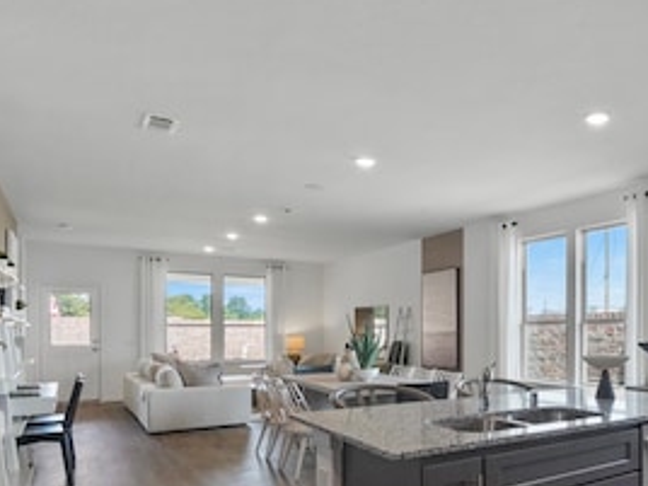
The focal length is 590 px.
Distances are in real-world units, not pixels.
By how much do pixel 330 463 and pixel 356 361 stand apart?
18.4ft

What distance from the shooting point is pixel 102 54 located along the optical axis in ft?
11.5

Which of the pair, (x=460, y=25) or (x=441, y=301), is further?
(x=441, y=301)

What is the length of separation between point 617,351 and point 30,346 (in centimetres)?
878

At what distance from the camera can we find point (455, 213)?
22.0 ft

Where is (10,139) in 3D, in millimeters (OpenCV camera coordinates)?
(-2009, -629, 5078)

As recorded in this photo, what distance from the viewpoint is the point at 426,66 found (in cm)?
319

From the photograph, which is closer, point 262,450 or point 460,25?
point 460,25

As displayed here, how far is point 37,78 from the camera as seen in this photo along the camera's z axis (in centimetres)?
390

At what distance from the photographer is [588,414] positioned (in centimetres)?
222

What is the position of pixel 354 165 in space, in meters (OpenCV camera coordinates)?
(0.32, -0.60, 5.09)

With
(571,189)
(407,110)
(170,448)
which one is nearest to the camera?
(407,110)

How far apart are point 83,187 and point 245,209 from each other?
57.5 inches

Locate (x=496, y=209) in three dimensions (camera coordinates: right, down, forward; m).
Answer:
(1.93, -0.38, 6.37)

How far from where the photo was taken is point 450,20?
8.92 ft

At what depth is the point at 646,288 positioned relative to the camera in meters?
4.49

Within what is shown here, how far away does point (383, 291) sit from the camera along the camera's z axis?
9.59 meters

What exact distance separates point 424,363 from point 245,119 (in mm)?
4824

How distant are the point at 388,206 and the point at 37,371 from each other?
6.65 m

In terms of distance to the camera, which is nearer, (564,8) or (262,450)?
(564,8)

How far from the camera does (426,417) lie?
2231 millimetres

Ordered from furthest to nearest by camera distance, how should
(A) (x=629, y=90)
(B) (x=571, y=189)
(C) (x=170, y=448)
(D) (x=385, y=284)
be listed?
(D) (x=385, y=284)
(C) (x=170, y=448)
(B) (x=571, y=189)
(A) (x=629, y=90)

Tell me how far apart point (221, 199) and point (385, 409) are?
4.49 metres
